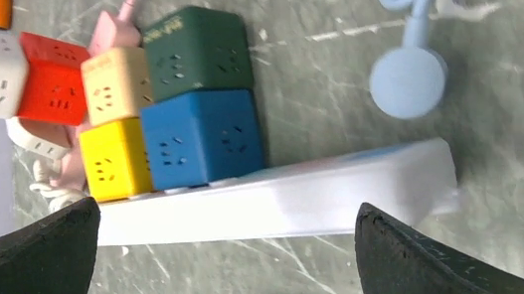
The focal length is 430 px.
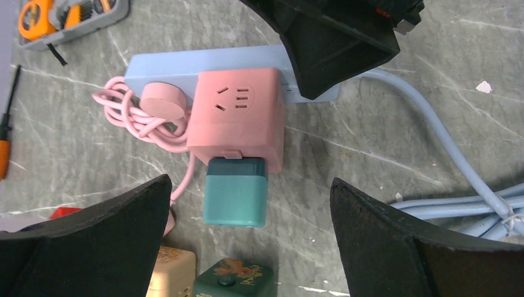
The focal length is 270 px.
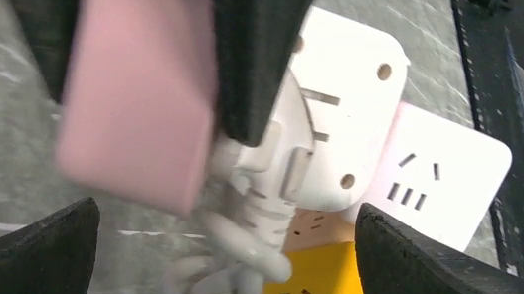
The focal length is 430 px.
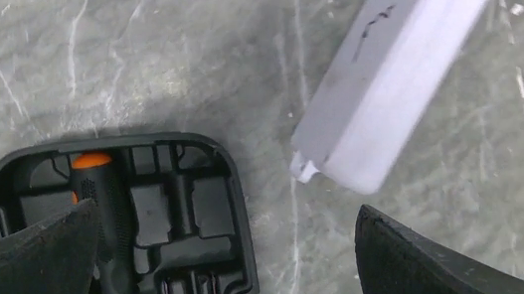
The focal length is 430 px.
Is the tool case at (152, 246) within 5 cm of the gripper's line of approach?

No.

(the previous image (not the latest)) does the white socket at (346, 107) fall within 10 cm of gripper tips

Yes.

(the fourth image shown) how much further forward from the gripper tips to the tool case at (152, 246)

About 4.4 cm.

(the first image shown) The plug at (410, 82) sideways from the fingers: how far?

8.7 cm to the right to line up with the plug at (410, 82).

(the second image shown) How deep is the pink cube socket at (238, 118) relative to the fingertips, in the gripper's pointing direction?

Around 4.5 cm to go.

